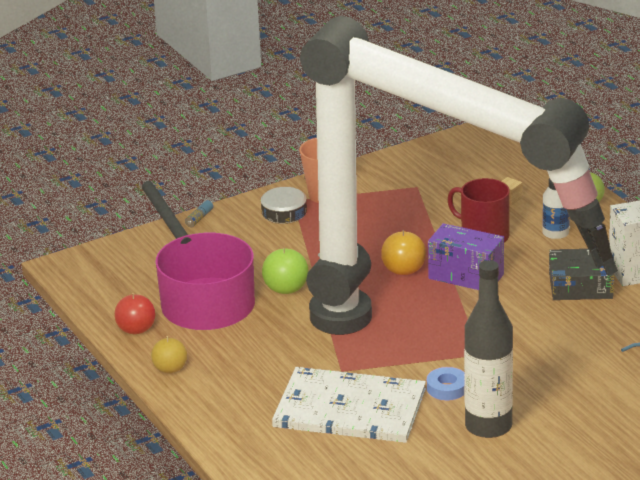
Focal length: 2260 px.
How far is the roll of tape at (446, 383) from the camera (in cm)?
366.5
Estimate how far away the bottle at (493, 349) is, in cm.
353.1
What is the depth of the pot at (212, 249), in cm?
395.5
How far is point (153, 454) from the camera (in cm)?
476.6
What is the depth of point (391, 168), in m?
4.352
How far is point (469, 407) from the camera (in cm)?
359.4
